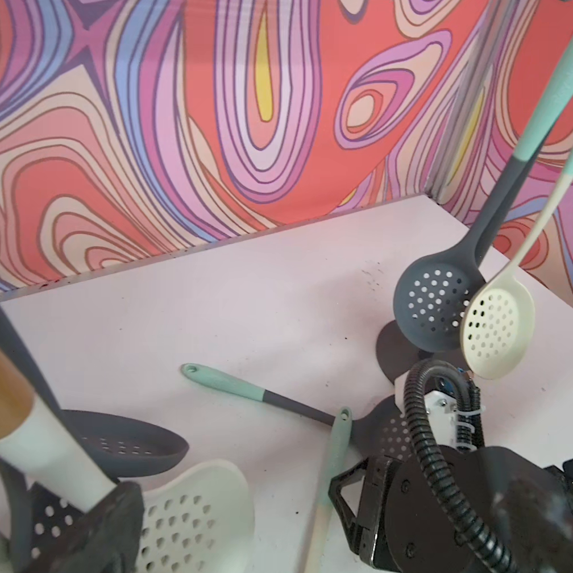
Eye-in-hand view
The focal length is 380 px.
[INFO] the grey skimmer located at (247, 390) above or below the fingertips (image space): above
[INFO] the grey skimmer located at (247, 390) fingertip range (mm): 377
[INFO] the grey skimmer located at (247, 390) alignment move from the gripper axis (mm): left: 90, then down: 220
